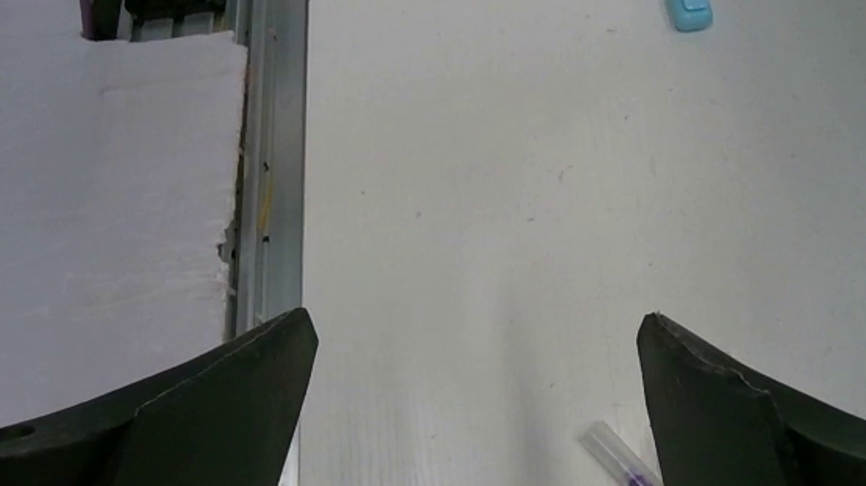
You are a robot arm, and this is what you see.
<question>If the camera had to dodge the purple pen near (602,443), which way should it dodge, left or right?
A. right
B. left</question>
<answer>B.</answer>
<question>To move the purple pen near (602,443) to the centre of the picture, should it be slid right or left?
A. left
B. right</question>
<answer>A.</answer>
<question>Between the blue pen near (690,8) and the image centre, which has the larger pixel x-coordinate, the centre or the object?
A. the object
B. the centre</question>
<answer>A.</answer>
